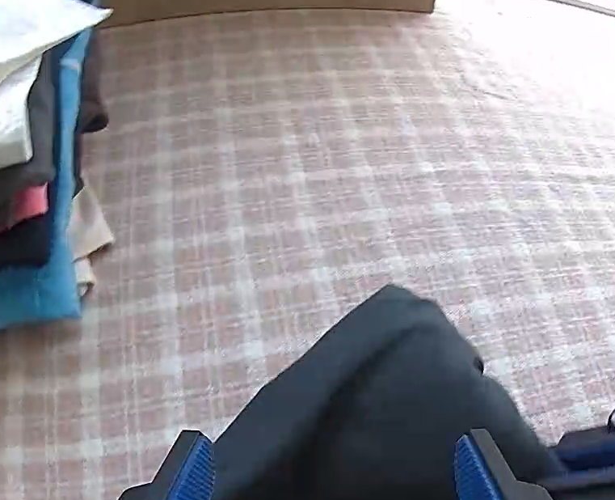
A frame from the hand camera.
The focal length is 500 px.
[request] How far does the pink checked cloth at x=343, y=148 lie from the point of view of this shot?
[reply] 35.4 cm.
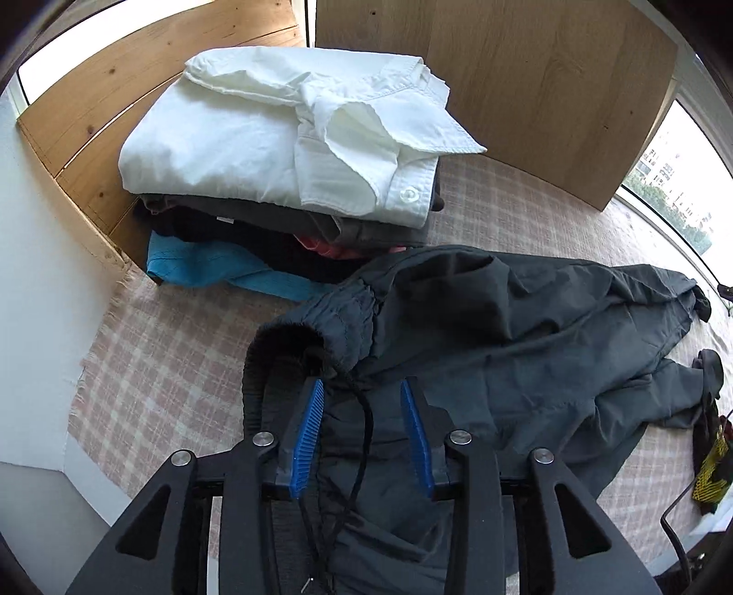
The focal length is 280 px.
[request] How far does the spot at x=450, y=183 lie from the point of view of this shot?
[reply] 33.9 cm.
